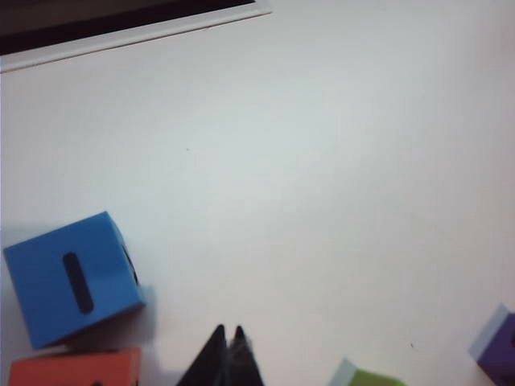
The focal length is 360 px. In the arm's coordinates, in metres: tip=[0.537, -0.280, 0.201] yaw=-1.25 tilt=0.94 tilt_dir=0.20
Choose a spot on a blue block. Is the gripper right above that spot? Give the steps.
Blue block: pixel (73, 277)
Going straight down, the gripper lands at: (207, 349)
Error right in the image ≈ -0.070 m
Error up in the image ≈ 0.030 m
Image right, in the arm's axes = (cos(yaw), sin(yaw)) = (cos(-1.25), sin(-1.25)) = (0.315, -0.949)
Image up, in the arm's axes = (-sin(yaw), cos(yaw)) = (0.949, 0.315)
Move = error right · image right + error up · image up = -0.070 · (0.315, -0.949) + 0.030 · (0.949, 0.315) = (0.006, 0.076) m
Goal = tip + move = (0.537, -0.280) + (0.006, 0.076) = (0.543, -0.204) m
Length of the move = √(0.006² + 0.076²) = 0.076 m
Lined up (within 0.02 m)? 0.076 ≥ 0.02, so no
